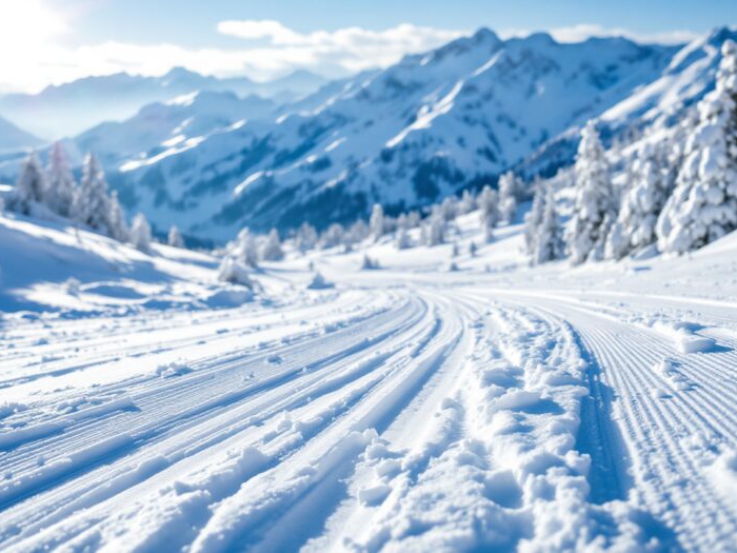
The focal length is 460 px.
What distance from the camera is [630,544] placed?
211 cm

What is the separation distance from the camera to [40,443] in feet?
12.4

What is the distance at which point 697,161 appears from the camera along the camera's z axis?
23412 mm

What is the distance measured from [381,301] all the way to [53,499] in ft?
49.4

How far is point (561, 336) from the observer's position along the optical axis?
7.19 m

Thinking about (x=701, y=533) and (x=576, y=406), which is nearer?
(x=701, y=533)

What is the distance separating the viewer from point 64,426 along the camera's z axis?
4128mm

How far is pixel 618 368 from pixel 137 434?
482 cm

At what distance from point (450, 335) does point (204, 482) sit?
594 cm

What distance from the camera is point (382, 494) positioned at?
9.41 ft

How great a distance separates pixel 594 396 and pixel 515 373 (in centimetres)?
103

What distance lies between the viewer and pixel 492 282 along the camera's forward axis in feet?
98.9

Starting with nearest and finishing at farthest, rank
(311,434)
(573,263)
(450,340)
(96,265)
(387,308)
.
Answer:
1. (311,434)
2. (450,340)
3. (387,308)
4. (96,265)
5. (573,263)

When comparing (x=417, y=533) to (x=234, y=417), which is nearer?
(x=417, y=533)

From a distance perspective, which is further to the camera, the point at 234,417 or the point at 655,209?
the point at 655,209

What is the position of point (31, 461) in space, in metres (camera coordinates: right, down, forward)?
(-2.48, 1.36, 3.45)

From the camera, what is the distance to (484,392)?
440 centimetres

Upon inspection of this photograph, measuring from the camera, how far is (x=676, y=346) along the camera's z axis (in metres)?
5.65

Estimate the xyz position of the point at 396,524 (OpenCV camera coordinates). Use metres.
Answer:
(0.15, 1.33, 2.47)

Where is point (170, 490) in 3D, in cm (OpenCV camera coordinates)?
(-126, 136, 296)

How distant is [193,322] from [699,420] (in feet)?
37.0

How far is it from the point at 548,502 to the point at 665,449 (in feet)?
3.55

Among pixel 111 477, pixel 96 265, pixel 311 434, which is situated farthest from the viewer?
pixel 96 265
